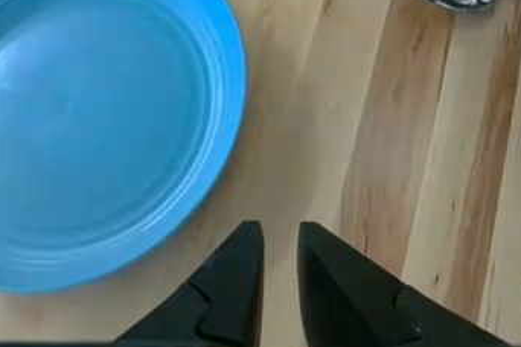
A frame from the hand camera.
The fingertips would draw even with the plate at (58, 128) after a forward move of 22.1 centimetres.
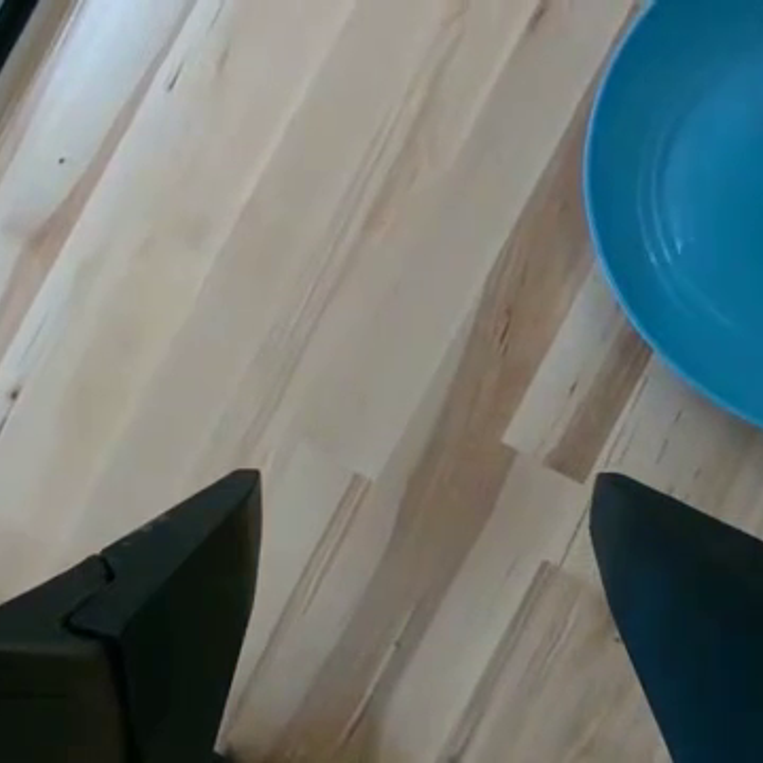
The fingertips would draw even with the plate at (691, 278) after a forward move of 22.0 centimetres.
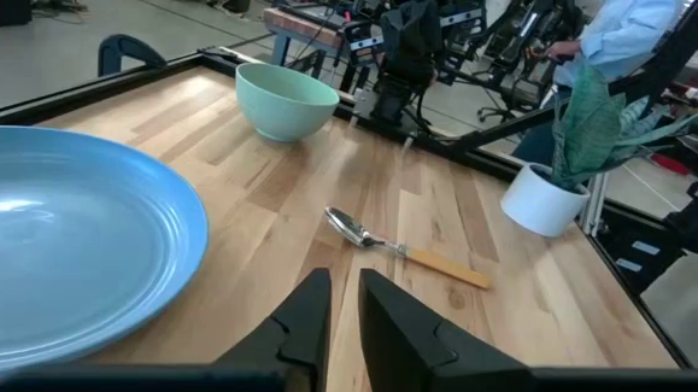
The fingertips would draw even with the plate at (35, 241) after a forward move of 16.7 centimetres.
